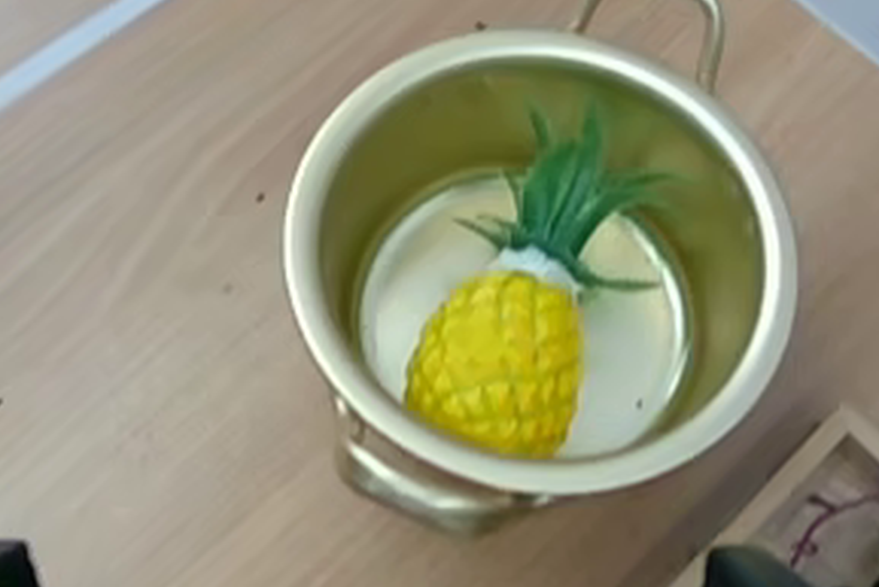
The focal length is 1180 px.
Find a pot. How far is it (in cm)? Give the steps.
Pixel: (442, 120)
Edges: (302, 332), (771, 173)
Apparent size = √((771 − 302)² + (332 − 173)²) = 495 px
Real size ≈ 16.4 cm
Distance = focal length × real size ÷ apparent size = 1180 × 16.4 ÷ 495 = 39.1 cm
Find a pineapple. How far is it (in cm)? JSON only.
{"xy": [503, 357], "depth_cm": 37.7}
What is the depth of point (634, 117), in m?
0.416
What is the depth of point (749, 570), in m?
0.107
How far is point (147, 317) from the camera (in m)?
0.433
